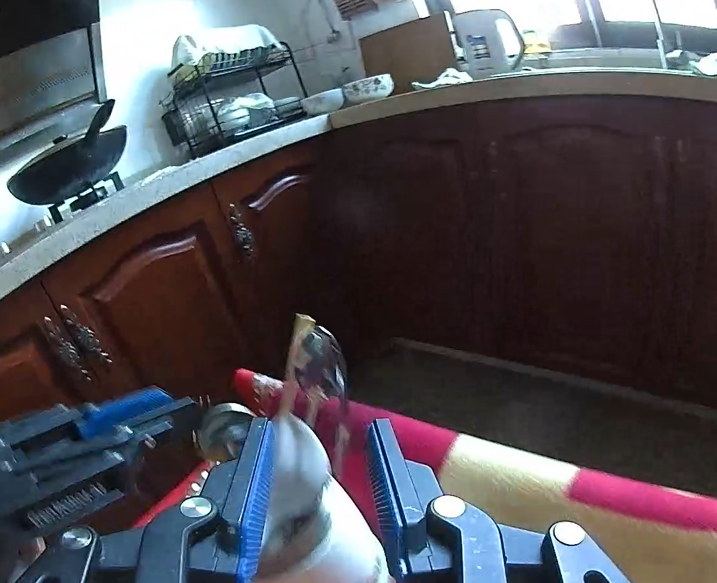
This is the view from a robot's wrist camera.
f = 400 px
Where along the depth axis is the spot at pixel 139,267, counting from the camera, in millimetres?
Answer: 678
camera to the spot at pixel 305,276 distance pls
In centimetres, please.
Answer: 102.1
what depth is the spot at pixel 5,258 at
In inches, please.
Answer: 20.3
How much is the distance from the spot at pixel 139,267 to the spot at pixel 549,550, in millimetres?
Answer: 773
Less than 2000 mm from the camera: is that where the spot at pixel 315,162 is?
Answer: Yes
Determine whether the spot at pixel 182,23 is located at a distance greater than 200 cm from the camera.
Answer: No
